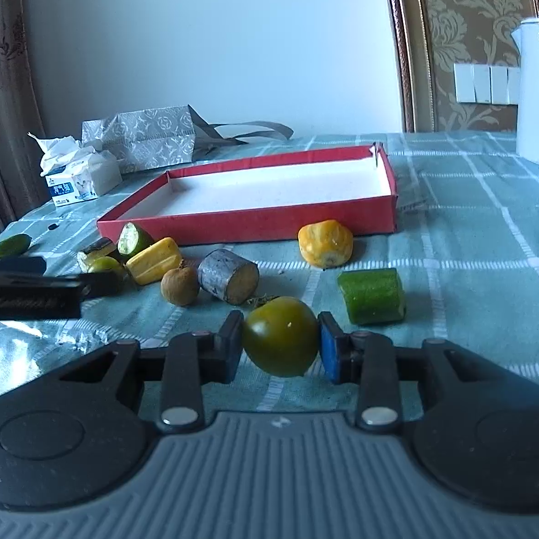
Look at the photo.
The small brown fruit measures 0.030 metres across.
Between the small brown fruit and the persimmon, the nearer to the camera turns out to be the persimmon.
